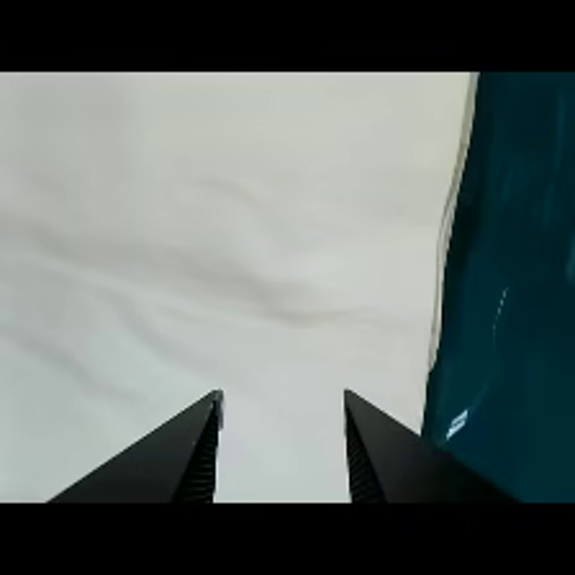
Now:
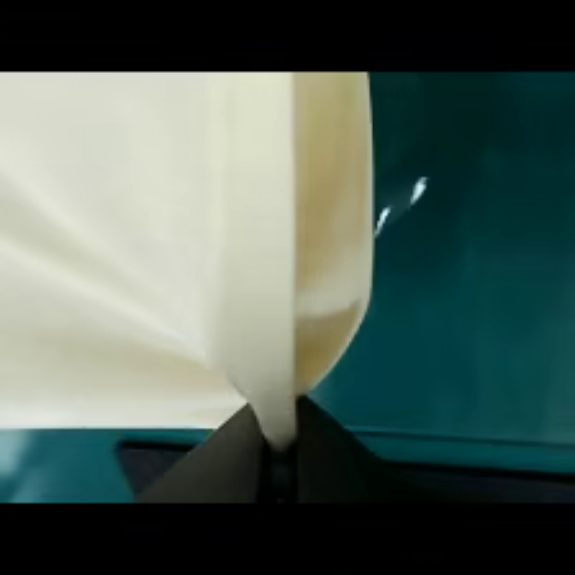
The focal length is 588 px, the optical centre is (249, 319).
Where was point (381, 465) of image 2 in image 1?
on the gripper
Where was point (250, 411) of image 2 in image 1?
on the gripper
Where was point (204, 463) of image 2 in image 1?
on the gripper
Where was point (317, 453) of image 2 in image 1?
on the gripper
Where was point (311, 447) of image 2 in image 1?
on the gripper
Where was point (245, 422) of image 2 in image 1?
on the gripper
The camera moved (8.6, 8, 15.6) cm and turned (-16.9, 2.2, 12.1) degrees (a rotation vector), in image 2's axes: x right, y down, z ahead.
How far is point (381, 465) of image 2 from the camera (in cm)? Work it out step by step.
In image 1: it moves with the camera, so can't triangulate
Estimated depth ≈ 11.7 cm
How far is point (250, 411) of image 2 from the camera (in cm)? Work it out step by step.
In image 1: it moves with the camera, so can't triangulate
Estimated depth ≈ 14.9 cm
